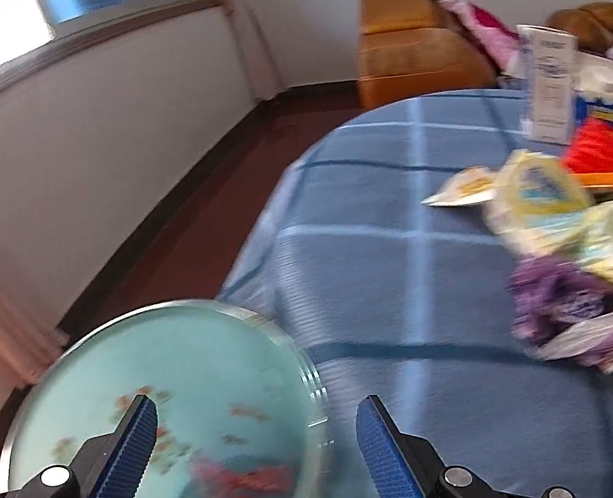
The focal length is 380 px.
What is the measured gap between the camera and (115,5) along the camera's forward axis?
1308 mm

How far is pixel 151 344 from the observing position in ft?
0.905

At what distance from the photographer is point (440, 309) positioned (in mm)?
205

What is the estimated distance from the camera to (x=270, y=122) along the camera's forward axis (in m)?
2.444

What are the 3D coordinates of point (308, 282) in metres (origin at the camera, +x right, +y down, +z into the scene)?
(0.001, 0.021, 0.240)

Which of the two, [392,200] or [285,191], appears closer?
[392,200]

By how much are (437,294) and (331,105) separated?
2.474m

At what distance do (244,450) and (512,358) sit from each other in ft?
1.010

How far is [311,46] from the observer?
2.357 metres

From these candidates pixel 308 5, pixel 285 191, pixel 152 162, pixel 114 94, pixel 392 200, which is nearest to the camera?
pixel 392 200

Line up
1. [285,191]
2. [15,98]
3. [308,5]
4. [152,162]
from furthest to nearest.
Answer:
[308,5] > [152,162] > [15,98] > [285,191]

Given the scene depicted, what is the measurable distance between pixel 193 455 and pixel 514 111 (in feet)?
1.881

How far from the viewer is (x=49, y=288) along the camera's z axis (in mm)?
1032

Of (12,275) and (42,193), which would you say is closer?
(12,275)

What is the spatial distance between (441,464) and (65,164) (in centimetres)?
137.6

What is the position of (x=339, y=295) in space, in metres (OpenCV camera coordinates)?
(0.020, 0.027, 0.226)

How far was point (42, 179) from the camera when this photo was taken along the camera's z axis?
101.0 cm

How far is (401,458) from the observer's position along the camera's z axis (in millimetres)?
79

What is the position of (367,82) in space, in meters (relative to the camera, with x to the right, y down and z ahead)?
(0.198, -0.513, 1.085)

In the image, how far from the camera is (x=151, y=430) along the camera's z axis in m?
0.097

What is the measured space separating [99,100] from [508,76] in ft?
4.845

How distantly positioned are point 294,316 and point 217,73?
2.130m

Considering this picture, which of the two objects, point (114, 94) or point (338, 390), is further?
point (114, 94)
